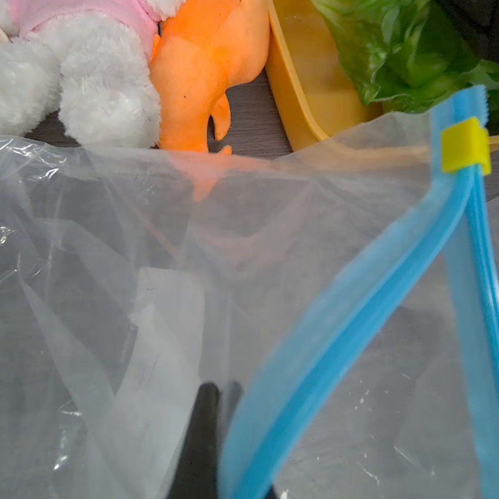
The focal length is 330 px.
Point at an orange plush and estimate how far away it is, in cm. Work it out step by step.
Position in the image: (207, 57)
Endpoints: (157, 37), (254, 79)
Size in pixels = √((254 - 157)² + (79 - 37)²) = 106 px
Real size ≈ 10.4 cm
Depth = focal length · real size / size in pixels = 330 · 10.4 / 106 = 32.4 cm
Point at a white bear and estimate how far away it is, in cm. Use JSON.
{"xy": [89, 30], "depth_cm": 25.9}
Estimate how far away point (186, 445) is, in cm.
7.1
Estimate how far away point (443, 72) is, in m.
0.251
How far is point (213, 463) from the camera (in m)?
0.066
